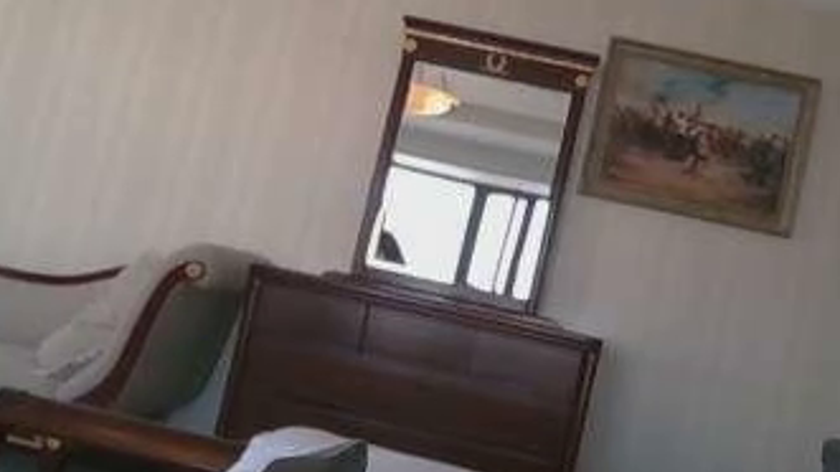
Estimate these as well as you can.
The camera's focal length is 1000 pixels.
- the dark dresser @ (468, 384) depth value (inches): 126.4
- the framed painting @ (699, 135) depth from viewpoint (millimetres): 3748
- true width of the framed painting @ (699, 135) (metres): 0.806
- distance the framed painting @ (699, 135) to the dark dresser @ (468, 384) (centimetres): 130.0
